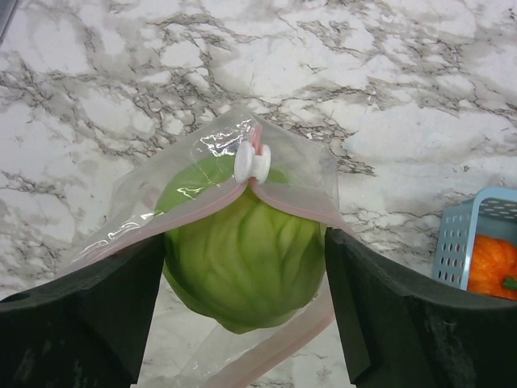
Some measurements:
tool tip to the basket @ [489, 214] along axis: 120 millimeters.
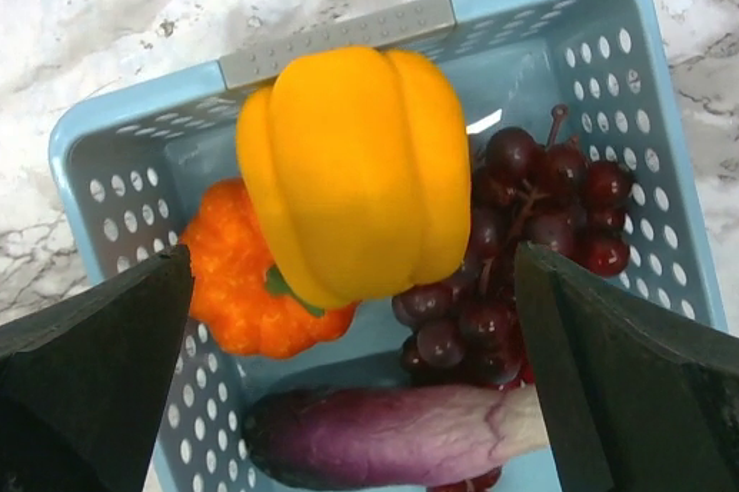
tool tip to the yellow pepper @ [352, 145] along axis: 36 millimeters.
